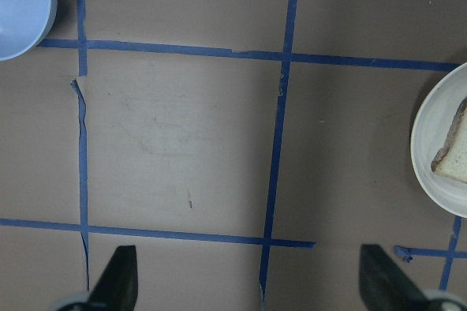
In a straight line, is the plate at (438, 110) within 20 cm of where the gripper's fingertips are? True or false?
False.
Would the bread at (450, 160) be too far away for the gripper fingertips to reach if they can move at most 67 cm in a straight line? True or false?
False.
